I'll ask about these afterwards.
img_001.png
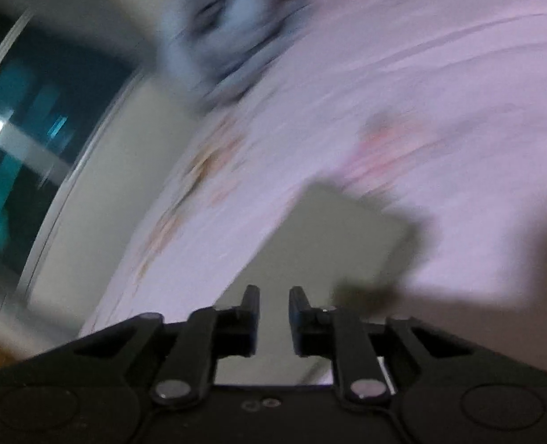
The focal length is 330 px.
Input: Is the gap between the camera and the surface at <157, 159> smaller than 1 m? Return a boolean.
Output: false
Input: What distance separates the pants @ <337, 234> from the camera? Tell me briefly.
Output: That's 0.24 m.
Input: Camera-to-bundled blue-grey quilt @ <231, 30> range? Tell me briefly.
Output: 0.79 m.
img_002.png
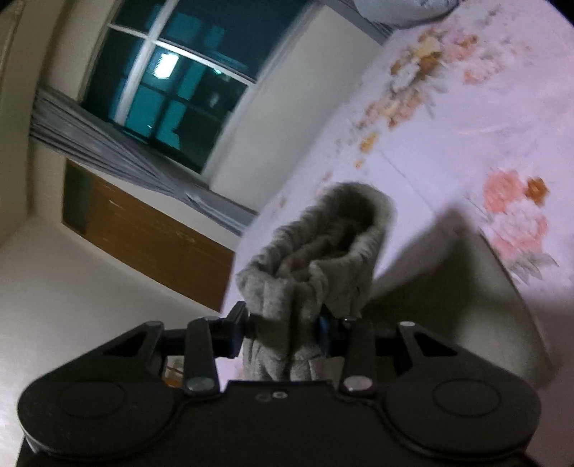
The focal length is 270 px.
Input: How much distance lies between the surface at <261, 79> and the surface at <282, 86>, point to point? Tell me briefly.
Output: Around 0.15 m.
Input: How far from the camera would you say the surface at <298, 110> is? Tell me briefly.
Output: 1.55 m from the camera.
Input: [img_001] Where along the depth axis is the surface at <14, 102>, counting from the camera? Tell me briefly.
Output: Roughly 1.43 m from the viewpoint.
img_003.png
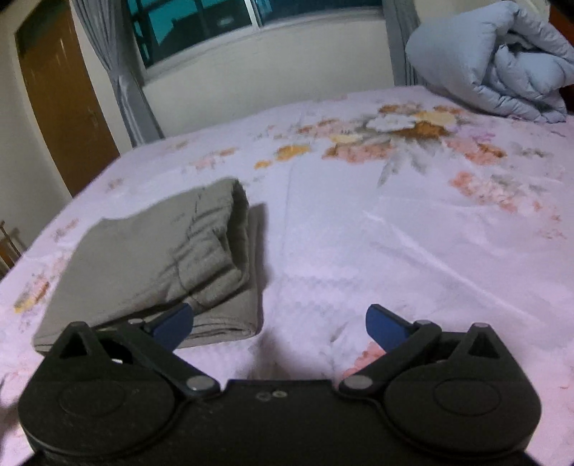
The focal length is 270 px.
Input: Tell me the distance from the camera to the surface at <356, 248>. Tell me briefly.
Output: 0.25 m, roughly.
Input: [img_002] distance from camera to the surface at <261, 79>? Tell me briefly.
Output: 1.47 m, roughly.
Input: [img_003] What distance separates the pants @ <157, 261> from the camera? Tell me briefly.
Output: Depth: 0.23 m.
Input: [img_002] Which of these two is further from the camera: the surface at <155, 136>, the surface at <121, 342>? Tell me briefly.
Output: The surface at <155, 136> is deeper.
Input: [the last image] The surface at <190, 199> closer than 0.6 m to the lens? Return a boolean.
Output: true
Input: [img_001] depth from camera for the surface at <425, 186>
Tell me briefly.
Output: About 0.20 m from the camera.
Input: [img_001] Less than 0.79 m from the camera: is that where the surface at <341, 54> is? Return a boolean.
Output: true
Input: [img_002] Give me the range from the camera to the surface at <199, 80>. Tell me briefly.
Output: Roughly 1.54 m.
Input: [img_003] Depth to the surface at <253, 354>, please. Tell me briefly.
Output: It's about 0.19 m away.
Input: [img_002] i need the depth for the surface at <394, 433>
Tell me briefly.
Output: Looks like 0.04 m.
